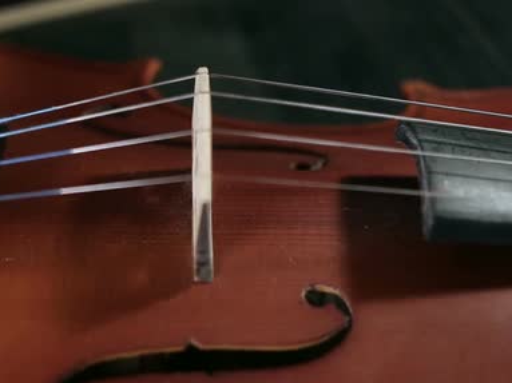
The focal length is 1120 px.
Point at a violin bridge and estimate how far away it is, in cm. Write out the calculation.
Position in the image: (202, 178)
Opposite edges: (202, 68), (202, 282)
Size in the image = 282 − 68 = 214 px
True size ≈ 4.5 cm
Depth = focal length × true size ÷ size in the image = 1120 × 4.5 ÷ 214 = 23.6 cm
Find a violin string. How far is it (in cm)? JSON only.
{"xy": [187, 178], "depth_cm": 25.0}
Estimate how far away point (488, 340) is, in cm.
24.0
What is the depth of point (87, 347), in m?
0.23
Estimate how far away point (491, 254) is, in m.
0.25
